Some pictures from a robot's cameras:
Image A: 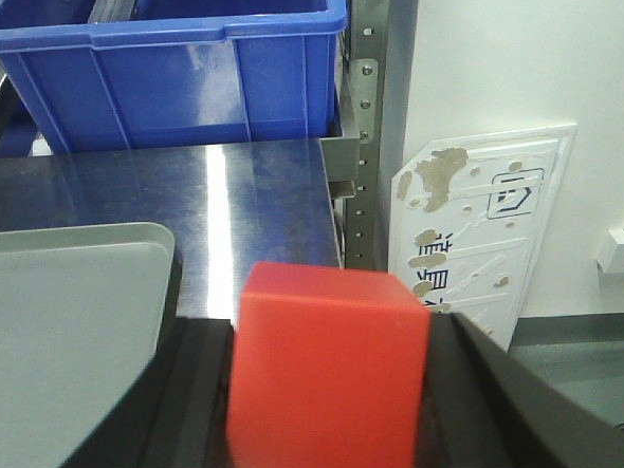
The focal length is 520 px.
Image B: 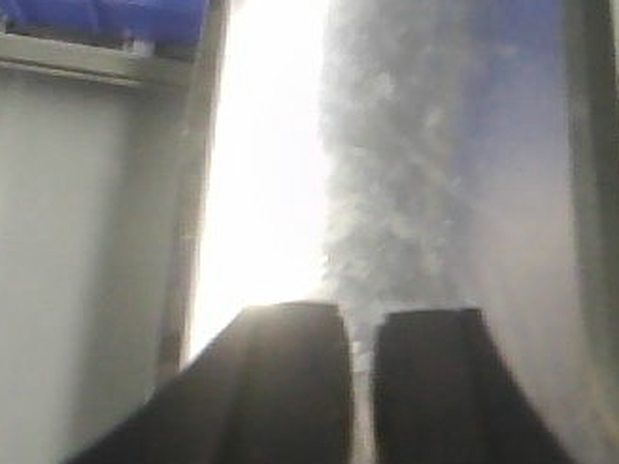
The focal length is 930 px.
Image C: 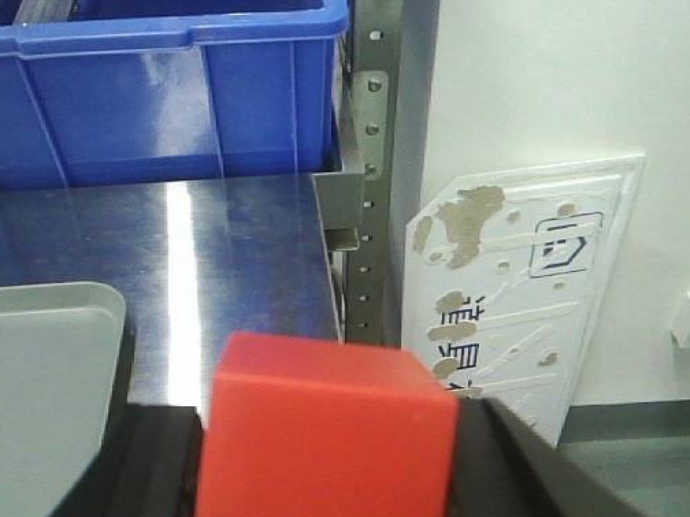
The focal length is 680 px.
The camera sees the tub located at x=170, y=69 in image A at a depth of 508 mm.
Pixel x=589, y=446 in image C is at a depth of 1361 mm.
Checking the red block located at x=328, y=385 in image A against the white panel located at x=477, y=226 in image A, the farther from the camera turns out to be the white panel.
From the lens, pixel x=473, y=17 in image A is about 723 mm away.
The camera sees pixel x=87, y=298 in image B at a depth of 1021 mm.
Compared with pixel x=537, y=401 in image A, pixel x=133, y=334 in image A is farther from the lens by 310 mm.
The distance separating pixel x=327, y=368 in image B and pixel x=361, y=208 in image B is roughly 200 mm.
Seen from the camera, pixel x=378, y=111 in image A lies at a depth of 732 mm.
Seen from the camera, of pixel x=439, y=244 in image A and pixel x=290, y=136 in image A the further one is pixel x=439, y=244 in image A.
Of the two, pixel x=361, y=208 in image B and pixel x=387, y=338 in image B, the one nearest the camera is pixel x=387, y=338 in image B.
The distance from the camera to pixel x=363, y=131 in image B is 308 mm.
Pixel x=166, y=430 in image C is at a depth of 98 mm.
